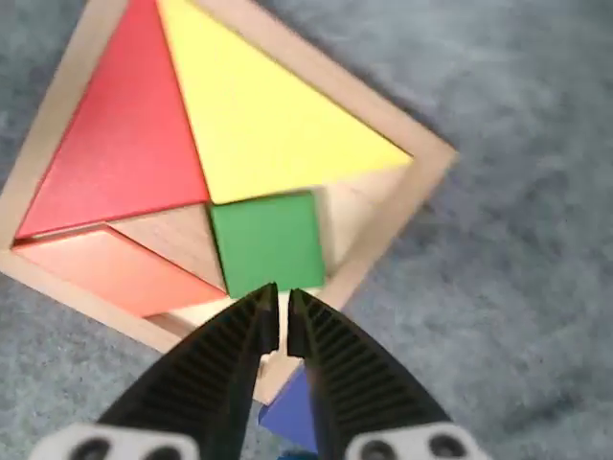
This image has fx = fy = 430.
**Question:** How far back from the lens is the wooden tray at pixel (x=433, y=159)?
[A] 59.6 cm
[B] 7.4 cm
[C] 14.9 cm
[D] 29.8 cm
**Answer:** C

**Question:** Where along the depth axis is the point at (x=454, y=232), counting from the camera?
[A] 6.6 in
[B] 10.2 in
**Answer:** A

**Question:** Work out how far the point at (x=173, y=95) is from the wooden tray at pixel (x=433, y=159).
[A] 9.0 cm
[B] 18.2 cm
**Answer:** A

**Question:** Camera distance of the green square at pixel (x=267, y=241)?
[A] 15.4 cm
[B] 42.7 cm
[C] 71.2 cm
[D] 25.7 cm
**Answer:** A

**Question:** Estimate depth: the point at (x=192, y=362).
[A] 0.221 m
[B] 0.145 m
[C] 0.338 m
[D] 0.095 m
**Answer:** D

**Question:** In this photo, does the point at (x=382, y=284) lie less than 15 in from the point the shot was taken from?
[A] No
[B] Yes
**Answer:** B

